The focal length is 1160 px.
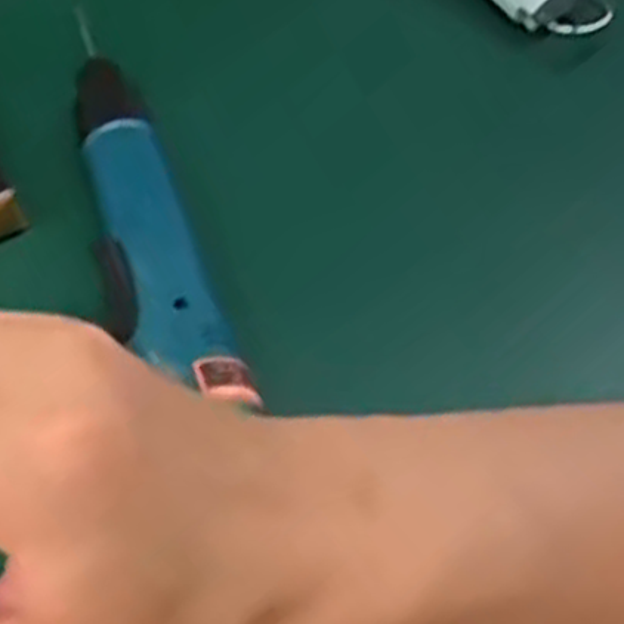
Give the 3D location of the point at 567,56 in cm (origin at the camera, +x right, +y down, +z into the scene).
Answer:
(11.8, -11.8, 53.8)

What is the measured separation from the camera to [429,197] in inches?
28.07

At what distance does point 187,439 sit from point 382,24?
43.1 centimetres

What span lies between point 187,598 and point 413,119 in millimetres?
470

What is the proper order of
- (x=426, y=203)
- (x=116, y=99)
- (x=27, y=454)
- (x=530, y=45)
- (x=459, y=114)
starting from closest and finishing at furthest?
(x=27, y=454) → (x=116, y=99) → (x=530, y=45) → (x=459, y=114) → (x=426, y=203)

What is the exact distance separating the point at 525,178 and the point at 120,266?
11.50 inches

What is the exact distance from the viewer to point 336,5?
66.3 cm

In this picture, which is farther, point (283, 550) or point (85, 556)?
point (283, 550)

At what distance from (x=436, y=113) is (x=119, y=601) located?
46.8cm

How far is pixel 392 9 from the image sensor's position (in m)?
0.63

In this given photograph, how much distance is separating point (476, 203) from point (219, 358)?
1.088 feet

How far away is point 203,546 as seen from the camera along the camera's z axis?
250 mm

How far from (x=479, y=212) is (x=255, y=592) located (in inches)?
18.19

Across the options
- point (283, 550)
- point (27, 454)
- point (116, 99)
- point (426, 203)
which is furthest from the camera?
point (426, 203)

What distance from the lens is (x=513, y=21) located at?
538 mm

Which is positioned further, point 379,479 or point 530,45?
point 530,45

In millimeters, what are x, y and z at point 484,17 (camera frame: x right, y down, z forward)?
(84, -144, 563)

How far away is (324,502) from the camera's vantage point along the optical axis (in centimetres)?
27.9

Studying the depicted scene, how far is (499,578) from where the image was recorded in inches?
11.14

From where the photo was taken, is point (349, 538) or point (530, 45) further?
point (530, 45)

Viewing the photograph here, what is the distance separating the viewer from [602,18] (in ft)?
1.70

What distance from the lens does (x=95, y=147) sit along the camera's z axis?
457 mm

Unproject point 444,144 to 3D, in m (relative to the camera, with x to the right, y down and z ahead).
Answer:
(0.076, -0.097, 0.668)
